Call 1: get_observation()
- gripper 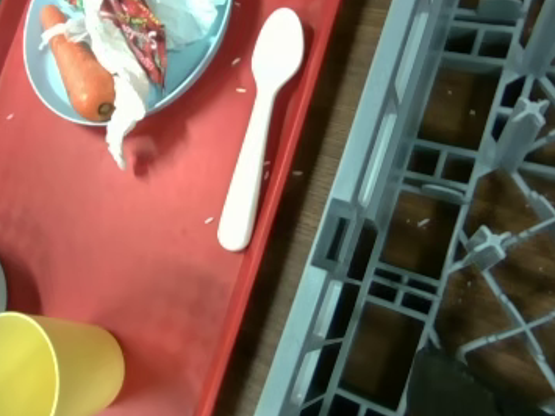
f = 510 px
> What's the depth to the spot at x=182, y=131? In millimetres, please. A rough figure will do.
351
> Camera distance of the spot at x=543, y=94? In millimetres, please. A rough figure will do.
287
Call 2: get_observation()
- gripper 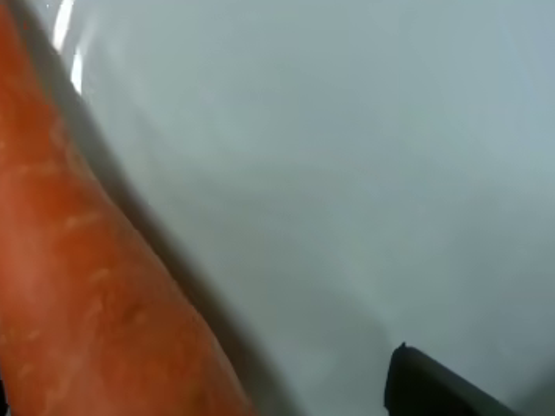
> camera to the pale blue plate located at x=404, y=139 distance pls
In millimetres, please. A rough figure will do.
107
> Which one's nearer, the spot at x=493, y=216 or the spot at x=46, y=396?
spot at x=46, y=396
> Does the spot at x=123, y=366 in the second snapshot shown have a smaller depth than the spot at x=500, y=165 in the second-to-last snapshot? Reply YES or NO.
YES.
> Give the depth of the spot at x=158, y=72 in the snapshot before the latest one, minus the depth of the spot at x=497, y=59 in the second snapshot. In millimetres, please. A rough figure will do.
229
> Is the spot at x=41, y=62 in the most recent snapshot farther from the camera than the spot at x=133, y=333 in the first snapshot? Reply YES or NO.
NO.
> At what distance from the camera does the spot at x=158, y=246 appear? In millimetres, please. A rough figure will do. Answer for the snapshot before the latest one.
342
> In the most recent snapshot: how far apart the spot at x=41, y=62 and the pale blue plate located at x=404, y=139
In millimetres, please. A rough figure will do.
80
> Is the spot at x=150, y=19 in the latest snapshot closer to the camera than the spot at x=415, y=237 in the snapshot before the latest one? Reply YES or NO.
YES.
